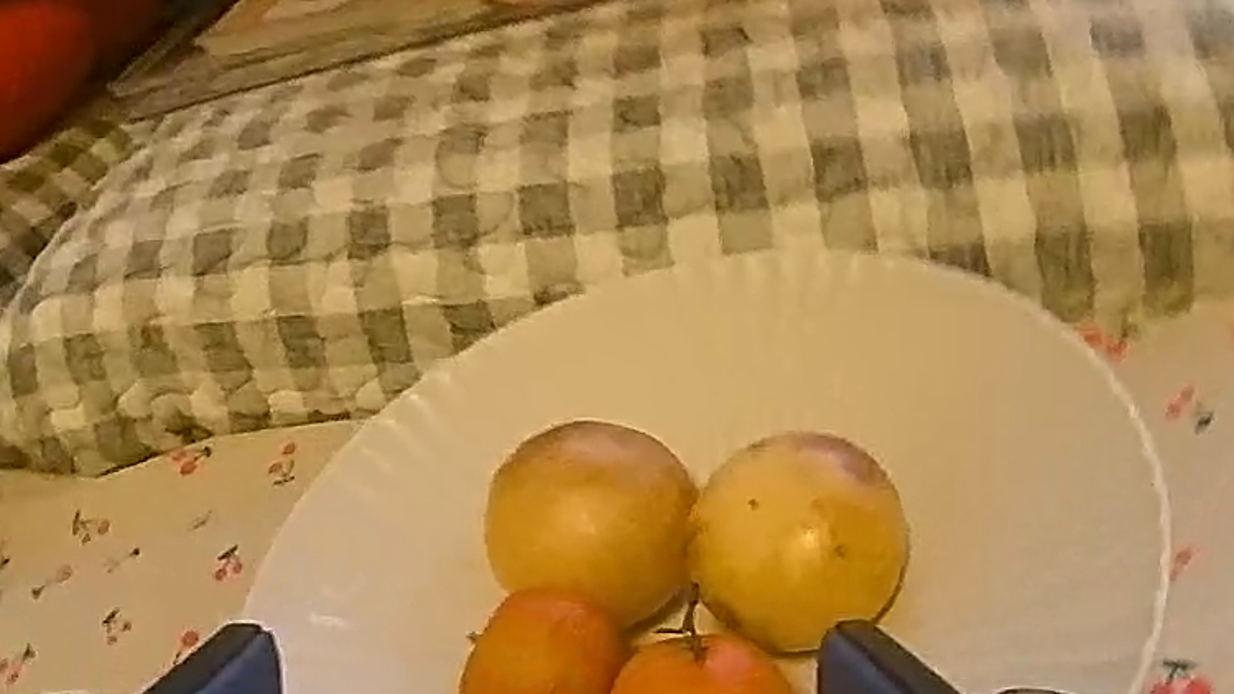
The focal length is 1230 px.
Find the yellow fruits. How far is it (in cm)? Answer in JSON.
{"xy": [593, 520], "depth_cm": 27.7}
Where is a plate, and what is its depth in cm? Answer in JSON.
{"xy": [988, 364], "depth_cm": 28.0}
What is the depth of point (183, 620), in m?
0.36
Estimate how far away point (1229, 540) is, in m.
0.26
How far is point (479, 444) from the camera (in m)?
0.33
